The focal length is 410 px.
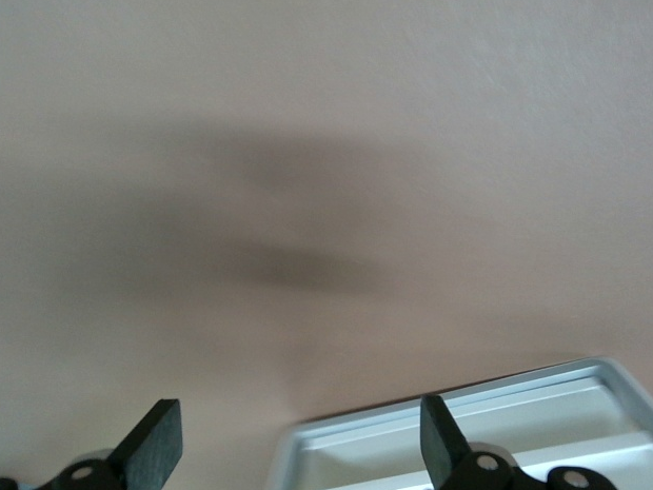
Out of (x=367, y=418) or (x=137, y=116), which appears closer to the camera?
(x=137, y=116)

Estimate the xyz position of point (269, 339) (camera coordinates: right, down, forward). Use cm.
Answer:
(-5.0, 8.3, 35.7)

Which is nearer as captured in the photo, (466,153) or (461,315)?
(466,153)

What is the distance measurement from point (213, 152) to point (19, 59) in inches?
6.14

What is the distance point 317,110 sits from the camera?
28.4 cm

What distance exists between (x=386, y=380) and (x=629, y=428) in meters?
0.173

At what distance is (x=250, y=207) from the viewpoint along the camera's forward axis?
12.45 inches

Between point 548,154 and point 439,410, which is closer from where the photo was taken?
point 439,410

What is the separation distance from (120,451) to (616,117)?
0.316 metres

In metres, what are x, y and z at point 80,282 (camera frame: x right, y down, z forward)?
(-0.221, 0.034, 0.365)

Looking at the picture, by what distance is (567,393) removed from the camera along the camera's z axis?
0.301m

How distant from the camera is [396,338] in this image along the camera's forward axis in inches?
13.32

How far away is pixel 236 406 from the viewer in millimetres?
390

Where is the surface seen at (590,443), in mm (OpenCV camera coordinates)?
(165, 124, 250)

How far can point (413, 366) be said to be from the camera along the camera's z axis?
346 mm

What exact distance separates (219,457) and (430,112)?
1.270ft

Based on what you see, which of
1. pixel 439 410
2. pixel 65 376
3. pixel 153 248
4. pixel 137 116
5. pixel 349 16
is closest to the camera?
pixel 439 410

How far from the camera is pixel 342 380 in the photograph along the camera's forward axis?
362 millimetres

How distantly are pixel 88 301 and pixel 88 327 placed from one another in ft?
0.093

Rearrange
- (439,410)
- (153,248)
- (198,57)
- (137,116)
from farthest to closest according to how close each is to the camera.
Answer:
(153,248) > (137,116) > (198,57) > (439,410)

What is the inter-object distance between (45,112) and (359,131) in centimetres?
24.0

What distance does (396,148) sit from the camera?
0.935ft

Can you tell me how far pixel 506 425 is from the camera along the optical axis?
29.7 cm
